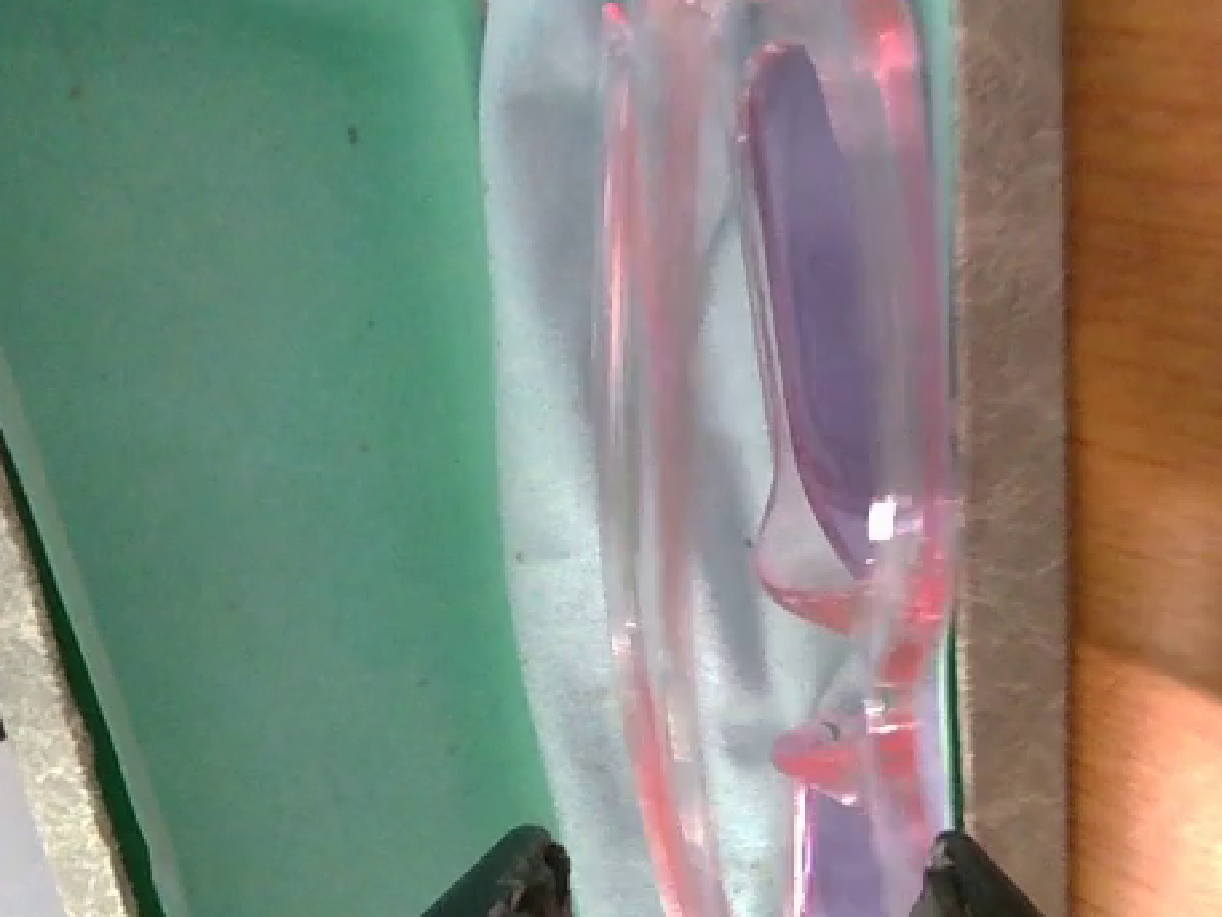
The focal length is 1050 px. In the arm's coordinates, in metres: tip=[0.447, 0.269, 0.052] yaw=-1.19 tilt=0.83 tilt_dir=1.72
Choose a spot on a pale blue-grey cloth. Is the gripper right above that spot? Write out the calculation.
Pale blue-grey cloth: at (544, 544)
Where the gripper would land: (878, 787)
Offset right in the picture ~ -0.043 m
Offset up in the picture ~ 0.019 m
Picture right, in the arm's axes = (cos(yaw), sin(yaw)) = (cos(-1.19), sin(-1.19)) = (0.372, -0.928)
Picture up, in the arm's axes = (-sin(yaw), cos(yaw)) = (0.928, 0.372)
Move = offset right * picture right + offset up * picture up = -0.043 * (0.372, -0.928) + 0.019 * (0.928, 0.372) = (0.002, 0.047) m
New position = tip + move = (0.447, 0.269) + (0.002, 0.047) = (0.449, 0.316) m
Distance to move = sqrt(0.002**2 + 0.047**2) = 0.047 m
Lined up (within 0.02 m)? 0.047 >= 0.02, so no
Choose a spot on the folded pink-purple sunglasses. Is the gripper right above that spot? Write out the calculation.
Folded pink-purple sunglasses: at (798, 410)
Where the gripper would land: (878, 787)
Offset right in the picture ~ -0.010 m
Offset up in the picture ~ 0.039 m
Picture right, in the arm's axes = (cos(yaw), sin(yaw)) = (cos(-1.19), sin(-1.19)) = (0.372, -0.928)
Picture up, in the arm's axes = (-sin(yaw), cos(yaw)) = (0.928, 0.372)
Move = offset right * picture right + offset up * picture up = -0.010 * (0.372, -0.928) + 0.039 * (0.928, 0.372) = (0.032, 0.024) m
New position = tip + move = (0.447, 0.269) + (0.032, 0.024) = (0.479, 0.293) m
Distance to move = sqrt(0.032**2 + 0.024**2) = 0.040 m
Lined up (within 0.02 m)? 0.040 >= 0.02, so no
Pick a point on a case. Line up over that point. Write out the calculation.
Case: at (1012, 410)
Where the gripper would land: (878, 787)
Offset right in the picture ~ 0.007 m
Offset up in the picture ~ 0.040 m
Picture right, in the arm's axes = (cos(yaw), sin(yaw)) = (cos(-1.19), sin(-1.19)) = (0.372, -0.928)
Picture up, in the arm's axes = (-sin(yaw), cos(yaw)) = (0.928, 0.372)
Move = offset right * picture right + offset up * picture up = 0.007 * (0.372, -0.928) + 0.040 * (0.928, 0.372) = (0.040, 0.008) m
New position = tip + move = (0.447, 0.269) + (0.040, 0.008) = (0.487, 0.277) m
Distance to move = sqrt(0.040**2 + 0.008**2) = 0.041 m
Lined up already (within 0.02 m)? 0.041 >= 0.02, so no
